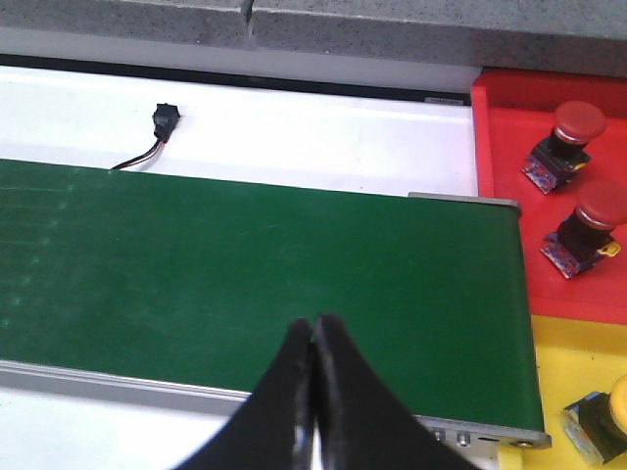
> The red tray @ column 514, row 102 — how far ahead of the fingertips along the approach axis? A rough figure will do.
roughly 38 cm
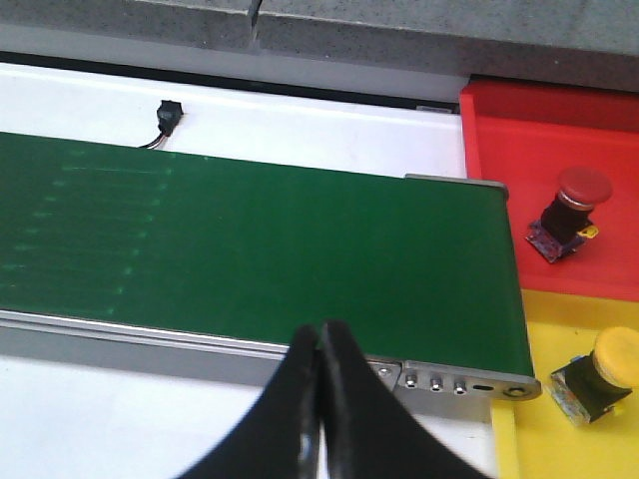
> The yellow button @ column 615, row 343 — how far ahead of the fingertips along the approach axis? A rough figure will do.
roughly 15 cm
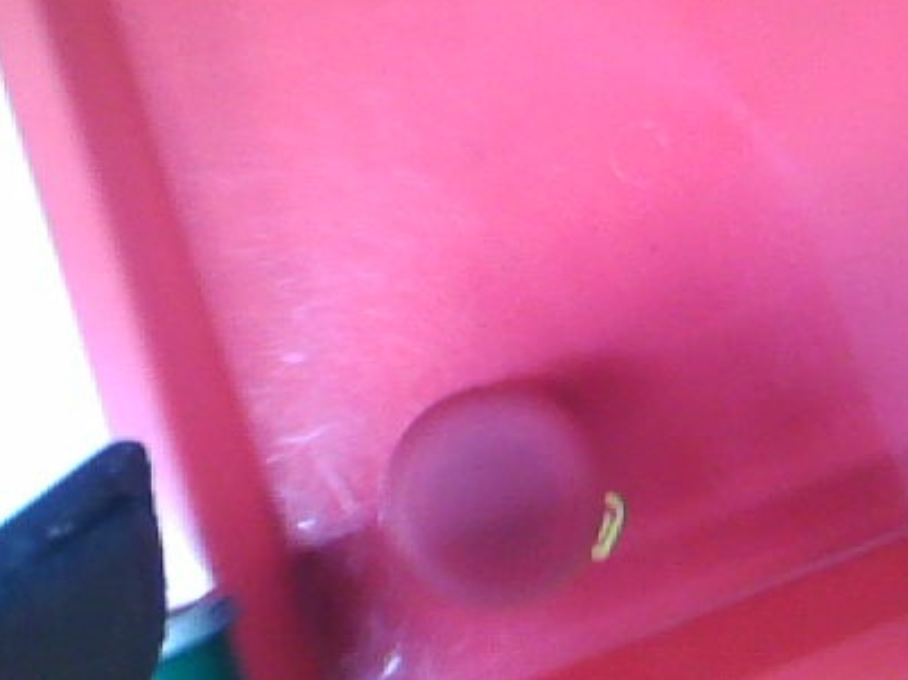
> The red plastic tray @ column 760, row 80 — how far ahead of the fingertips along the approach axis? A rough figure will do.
roughly 18 cm
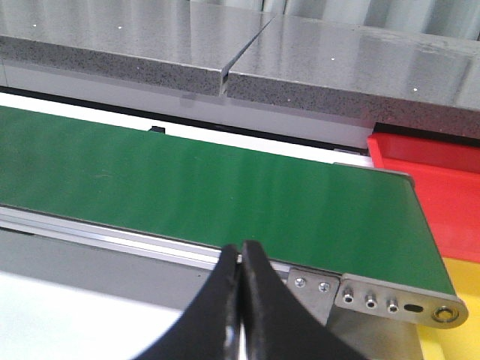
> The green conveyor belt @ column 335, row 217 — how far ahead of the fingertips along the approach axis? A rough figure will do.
roughly 17 cm
